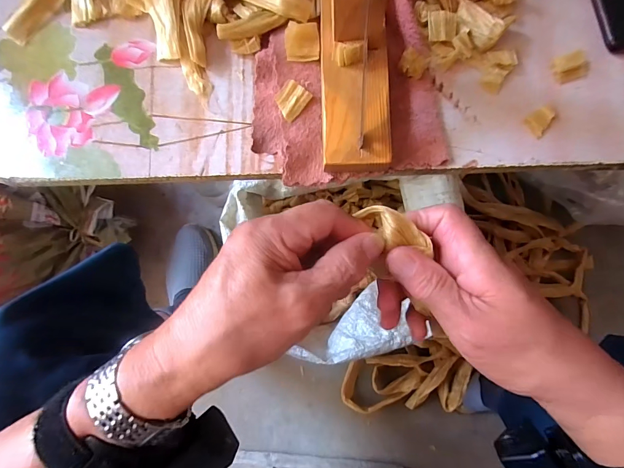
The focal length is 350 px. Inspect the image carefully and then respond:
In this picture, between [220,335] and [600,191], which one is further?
[600,191]

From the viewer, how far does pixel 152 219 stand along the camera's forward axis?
0.749m

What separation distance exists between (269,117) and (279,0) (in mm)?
81

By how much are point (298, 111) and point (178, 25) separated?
10.9 centimetres

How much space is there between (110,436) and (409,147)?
25.0cm

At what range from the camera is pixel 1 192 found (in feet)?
1.678

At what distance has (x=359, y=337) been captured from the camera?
0.431 m

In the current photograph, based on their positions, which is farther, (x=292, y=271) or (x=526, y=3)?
(x=526, y=3)

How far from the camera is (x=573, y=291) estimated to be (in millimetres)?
671

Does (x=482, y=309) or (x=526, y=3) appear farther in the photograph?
(x=526, y=3)

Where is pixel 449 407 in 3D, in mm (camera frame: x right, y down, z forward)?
(251, 316, 637)

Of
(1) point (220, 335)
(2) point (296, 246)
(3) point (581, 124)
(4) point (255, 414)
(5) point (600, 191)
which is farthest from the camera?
(4) point (255, 414)

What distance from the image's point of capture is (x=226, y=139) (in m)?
0.265

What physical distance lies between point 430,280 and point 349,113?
12.4cm

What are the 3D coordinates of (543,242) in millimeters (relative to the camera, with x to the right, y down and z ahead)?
(411, 15, 621)

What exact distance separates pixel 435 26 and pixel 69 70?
28.4 centimetres

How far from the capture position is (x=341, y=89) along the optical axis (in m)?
0.244

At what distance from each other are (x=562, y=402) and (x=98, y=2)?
0.415 m

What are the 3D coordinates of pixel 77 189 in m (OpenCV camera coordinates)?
(-0.411, -0.078, 0.611)

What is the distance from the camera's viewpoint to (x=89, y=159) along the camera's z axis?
264 mm

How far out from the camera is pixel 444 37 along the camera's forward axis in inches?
10.34

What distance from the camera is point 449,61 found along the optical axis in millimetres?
265

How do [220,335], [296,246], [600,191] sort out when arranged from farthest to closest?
1. [600,191]
2. [296,246]
3. [220,335]
